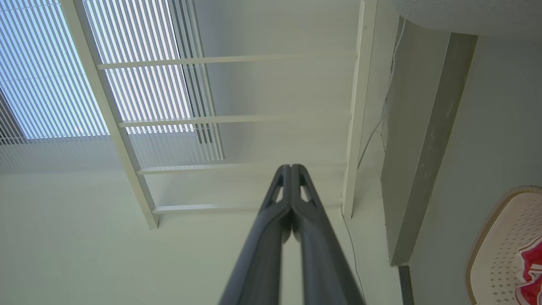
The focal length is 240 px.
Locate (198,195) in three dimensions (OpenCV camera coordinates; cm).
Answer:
(-32.3, 19.4, 108.4)

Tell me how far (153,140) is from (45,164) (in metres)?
0.669

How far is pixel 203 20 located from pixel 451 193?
39.24 inches

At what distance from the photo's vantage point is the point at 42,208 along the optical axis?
3.675ft

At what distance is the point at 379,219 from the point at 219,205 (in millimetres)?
694

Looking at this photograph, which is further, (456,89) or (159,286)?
(159,286)

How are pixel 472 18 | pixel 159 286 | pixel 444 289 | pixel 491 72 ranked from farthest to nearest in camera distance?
pixel 159 286 → pixel 444 289 → pixel 491 72 → pixel 472 18

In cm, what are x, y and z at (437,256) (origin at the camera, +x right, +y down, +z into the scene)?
(55.1, 34.4, 74.0)

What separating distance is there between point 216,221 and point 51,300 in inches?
29.90

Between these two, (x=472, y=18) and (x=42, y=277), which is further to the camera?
(x=42, y=277)

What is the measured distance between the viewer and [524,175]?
0.434 metres

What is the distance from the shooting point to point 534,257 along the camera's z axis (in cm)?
36.5

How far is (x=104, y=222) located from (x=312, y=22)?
3.988 ft

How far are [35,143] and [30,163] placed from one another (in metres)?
0.121

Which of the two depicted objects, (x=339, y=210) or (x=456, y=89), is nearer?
(x=456, y=89)

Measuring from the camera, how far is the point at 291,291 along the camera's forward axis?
924 millimetres

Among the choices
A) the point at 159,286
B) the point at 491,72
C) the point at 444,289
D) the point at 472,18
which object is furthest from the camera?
the point at 159,286

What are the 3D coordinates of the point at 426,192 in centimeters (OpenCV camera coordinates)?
(52.2, 13.6, 76.0)

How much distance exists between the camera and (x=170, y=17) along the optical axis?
76.7 cm

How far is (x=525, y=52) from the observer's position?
0.415m

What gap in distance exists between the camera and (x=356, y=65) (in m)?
0.727

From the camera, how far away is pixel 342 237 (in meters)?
0.978

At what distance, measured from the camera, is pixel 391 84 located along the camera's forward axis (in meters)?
0.885
